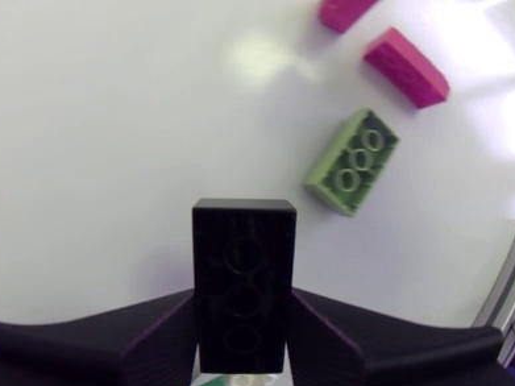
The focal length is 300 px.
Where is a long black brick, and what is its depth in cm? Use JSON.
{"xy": [244, 282], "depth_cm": 10.0}
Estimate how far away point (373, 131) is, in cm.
16.4
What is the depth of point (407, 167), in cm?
19.5
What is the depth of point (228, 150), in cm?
17.3
